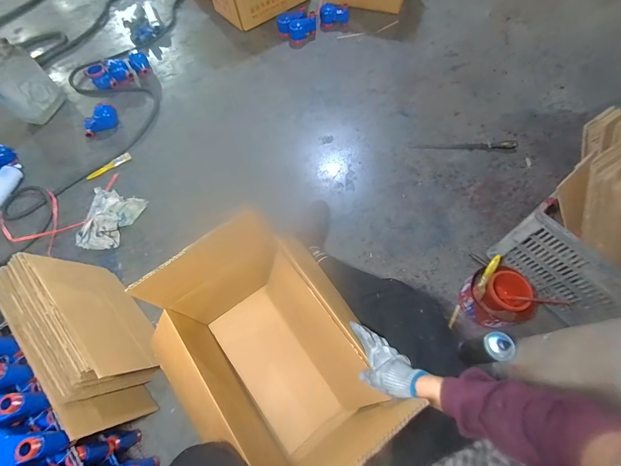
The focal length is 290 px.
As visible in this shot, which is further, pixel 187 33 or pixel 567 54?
pixel 187 33

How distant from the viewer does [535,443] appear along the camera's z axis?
0.351 m

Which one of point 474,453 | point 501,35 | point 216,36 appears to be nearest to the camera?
point 474,453

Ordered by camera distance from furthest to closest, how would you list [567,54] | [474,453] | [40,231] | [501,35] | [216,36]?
[216,36] → [501,35] → [567,54] → [40,231] → [474,453]

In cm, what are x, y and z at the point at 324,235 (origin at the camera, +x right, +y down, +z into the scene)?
(4.7, 1.0, 98.2)

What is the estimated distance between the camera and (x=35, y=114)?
116.5cm

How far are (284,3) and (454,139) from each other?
1104mm

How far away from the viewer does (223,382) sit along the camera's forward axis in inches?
24.54

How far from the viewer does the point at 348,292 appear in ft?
2.409

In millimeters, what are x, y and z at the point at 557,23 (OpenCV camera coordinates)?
(1055, -896, 1262)

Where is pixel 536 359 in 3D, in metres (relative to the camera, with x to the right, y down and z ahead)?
(0.481, 0.271, 0.629)

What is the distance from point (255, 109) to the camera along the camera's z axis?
121.3 centimetres

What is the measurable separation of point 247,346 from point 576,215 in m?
0.825

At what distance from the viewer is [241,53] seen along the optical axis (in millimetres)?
1448

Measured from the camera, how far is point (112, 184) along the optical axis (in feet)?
3.579

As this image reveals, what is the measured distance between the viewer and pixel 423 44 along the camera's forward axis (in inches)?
54.46

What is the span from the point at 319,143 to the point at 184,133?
0.561 m

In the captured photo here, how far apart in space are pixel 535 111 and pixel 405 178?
56.5 cm

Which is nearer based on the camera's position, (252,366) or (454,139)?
(252,366)

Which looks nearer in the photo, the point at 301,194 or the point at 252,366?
the point at 252,366

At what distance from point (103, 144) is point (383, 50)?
1309 millimetres

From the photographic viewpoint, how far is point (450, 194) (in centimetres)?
102.2

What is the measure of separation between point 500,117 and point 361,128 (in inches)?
20.44
